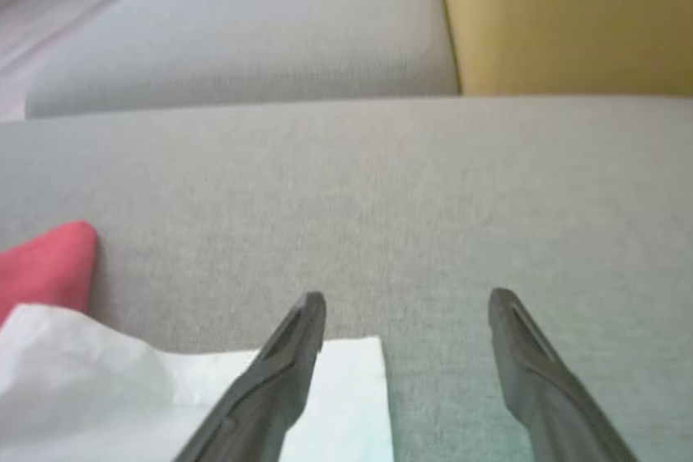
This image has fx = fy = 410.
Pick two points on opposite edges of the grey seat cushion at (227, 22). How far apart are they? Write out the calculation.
Physical size ~ 50.9 cm
Endpoints: (79, 31), (443, 10)
Apparent size = sqrt((443 - 79)**2 + (31 - 10)**2) = 365 px
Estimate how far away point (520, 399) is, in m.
0.085
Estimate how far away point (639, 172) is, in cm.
24.5
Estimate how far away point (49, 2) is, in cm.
201.3
